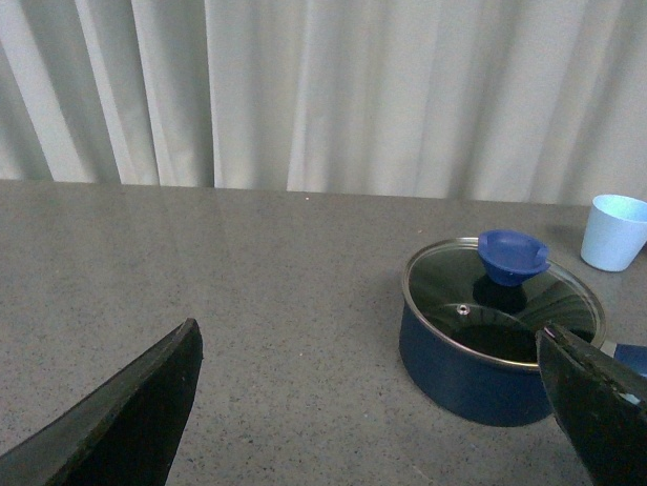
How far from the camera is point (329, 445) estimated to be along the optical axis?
330 mm

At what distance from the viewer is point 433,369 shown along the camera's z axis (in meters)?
0.346

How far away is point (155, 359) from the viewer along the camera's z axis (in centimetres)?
8.2

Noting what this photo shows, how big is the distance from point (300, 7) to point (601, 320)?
1.748ft

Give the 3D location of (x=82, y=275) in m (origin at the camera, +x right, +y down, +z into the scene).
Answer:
(-0.303, 0.040, 0.524)

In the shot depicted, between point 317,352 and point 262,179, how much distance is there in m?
0.417

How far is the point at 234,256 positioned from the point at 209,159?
0.855 feet

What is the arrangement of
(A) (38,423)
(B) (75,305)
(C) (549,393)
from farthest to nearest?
(B) (75,305)
(A) (38,423)
(C) (549,393)

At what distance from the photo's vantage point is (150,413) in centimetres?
7.7

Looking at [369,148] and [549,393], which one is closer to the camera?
[549,393]

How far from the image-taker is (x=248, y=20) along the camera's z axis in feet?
1.967

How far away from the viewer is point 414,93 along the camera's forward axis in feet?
2.076

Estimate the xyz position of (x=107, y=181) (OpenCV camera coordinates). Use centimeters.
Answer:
(-40.2, -11.4, 78.1)

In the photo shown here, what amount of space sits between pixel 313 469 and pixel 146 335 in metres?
0.226

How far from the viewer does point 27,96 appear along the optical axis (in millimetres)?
678

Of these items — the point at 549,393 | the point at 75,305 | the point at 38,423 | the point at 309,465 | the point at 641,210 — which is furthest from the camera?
the point at 641,210

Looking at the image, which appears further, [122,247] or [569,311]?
[122,247]

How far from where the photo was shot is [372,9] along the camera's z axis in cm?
59.4

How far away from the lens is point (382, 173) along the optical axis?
0.714 metres

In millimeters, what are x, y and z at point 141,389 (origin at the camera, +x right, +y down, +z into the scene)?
(-32, 26, 74)

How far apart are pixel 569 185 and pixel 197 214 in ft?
2.093

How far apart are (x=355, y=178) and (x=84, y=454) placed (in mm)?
699
